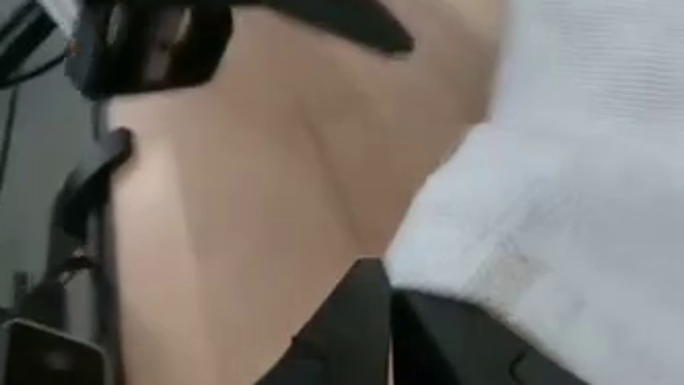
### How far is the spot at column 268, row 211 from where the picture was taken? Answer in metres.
0.255 metres

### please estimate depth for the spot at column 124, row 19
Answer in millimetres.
210 millimetres

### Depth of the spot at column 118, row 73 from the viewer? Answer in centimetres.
22.2 centimetres

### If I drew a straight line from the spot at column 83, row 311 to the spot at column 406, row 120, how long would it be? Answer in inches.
6.5 inches

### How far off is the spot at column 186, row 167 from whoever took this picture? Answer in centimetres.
31.0 centimetres

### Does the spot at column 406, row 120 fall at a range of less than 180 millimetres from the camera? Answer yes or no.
no

